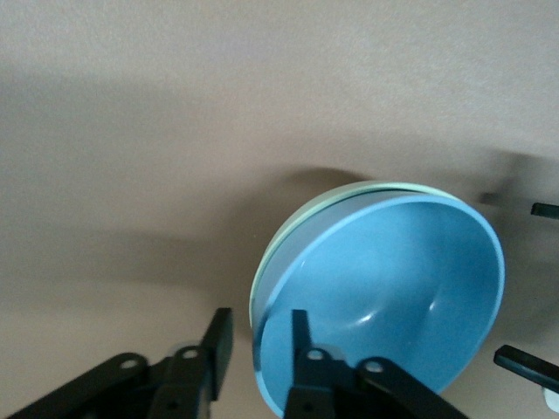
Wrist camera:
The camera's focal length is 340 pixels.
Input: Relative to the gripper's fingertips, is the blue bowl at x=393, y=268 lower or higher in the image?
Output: The blue bowl at x=393, y=268 is higher in the image.
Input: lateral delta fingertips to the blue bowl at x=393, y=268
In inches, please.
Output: That's 3.1 inches to the right.
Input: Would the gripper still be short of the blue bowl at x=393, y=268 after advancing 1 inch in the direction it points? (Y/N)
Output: Y.
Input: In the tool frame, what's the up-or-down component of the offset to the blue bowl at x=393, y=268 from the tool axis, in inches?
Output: It's 1.0 inches up.
